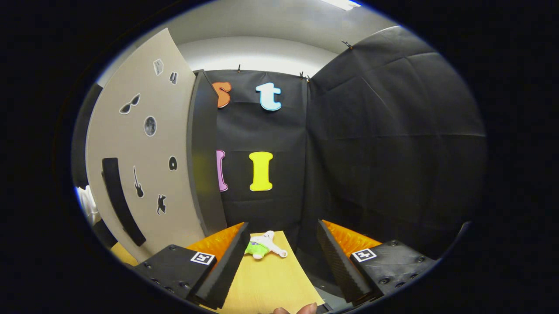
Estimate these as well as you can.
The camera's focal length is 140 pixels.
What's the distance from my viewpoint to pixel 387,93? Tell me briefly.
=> Roughly 36.8 cm.
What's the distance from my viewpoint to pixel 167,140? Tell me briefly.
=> Roughly 25.6 cm.
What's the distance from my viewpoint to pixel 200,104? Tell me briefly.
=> Roughly 41.5 cm.
